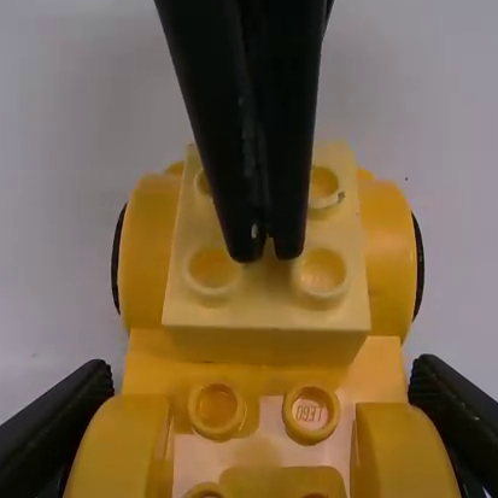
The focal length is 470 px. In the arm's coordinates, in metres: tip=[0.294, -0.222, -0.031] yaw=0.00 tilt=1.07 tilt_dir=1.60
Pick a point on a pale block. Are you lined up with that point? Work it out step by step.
Pale block: pixel (269, 310)
Where the gripper would land if it went straight down: (262, 384)
Gap right in the image ≈ 0.002 m
Gap up in the image ≈ 0.003 m
Image right, in the arm's axes = (cos(yaw), sin(yaw)) = (cos(0.00), sin(0.00)) = (1.000, 0.000)
Image up, in the arm's axes = (-sin(yaw), cos(yaw)) = (0.000, 1.000)
Move = gap right × image right + gap up × image up = 0.002 × (1.000, 0.000) + 0.003 × (0.000, 1.000) = (0.002, 0.003) m
Goal = tip + move = (0.294, -0.222) + (0.002, 0.003) = (0.296, -0.219) m
Length of the move = √(0.002² + 0.003²) = 0.004 m
Lined up (within 0.02 m)? 0.004 < 0.02, so yes
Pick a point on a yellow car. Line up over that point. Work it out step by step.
Yellow car: pixel (150, 251)
Where the gripper would land if it went straight down: (262, 384)
Gap right in the image ≈ -0.020 m
Gap up in the image ≈ 0.018 m
Image right, in the arm's axes = (cos(yaw), sin(yaw)) = (cos(0.00), sin(0.00)) = (1.000, 0.000)
Image up, in the arm's axes = (-sin(yaw), cos(yaw)) = (0.000, 1.000)
Move = gap right × image right + gap up × image up = -0.020 × (1.000, 0.000) + 0.018 × (0.000, 1.000) = (-0.020, 0.018) m
Goal = tip + move = (0.294, -0.222) + (-0.020, 0.018) = (0.274, -0.204) m
Length of the move = √((-0.020)² + 0.018²) = 0.027 m
Lined up before moving (within 0.02 m)? 0.027 ≥ 0.02, so no
